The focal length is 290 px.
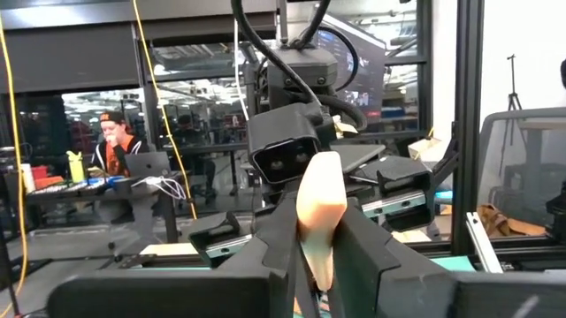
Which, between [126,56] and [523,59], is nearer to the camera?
[523,59]

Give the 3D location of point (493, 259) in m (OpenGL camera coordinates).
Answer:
(0.377, -0.176, -0.512)

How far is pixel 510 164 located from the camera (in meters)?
1.127

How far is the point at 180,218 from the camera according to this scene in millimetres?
3150

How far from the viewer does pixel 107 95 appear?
3263mm

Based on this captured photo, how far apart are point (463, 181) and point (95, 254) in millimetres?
3078

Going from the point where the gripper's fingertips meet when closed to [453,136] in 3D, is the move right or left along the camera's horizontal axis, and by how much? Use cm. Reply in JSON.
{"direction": "right", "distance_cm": 31.6}

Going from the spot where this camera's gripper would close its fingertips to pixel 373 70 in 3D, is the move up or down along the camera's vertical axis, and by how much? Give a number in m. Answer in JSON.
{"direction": "up", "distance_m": 0.417}

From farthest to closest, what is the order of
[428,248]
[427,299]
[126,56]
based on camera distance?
1. [126,56]
2. [428,248]
3. [427,299]

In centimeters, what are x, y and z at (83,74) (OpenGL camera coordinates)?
(-220.9, 95.5, -309.9)

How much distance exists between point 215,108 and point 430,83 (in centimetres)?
252.2

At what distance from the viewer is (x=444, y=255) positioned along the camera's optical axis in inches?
23.40

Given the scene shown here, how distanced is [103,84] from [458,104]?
357.0 centimetres

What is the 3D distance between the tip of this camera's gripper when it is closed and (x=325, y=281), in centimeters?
2.7

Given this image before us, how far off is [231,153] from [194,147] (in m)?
0.458

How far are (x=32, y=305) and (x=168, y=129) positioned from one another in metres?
1.862

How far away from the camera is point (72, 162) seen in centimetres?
217.6

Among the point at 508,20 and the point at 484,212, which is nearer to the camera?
the point at 484,212

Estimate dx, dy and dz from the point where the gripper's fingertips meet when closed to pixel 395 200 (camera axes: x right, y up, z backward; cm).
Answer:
(6.8, -0.9, -9.2)

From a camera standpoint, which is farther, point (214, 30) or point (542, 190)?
point (214, 30)

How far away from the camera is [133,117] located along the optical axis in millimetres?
3316

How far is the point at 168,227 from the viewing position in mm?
2179

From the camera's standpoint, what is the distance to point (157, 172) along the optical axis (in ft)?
7.154

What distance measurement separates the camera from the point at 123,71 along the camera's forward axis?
10.298 feet

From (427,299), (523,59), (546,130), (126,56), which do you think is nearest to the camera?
(427,299)

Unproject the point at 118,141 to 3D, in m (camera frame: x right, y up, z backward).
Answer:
(-1.401, 0.169, -2.392)

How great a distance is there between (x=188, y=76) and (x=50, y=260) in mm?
2304
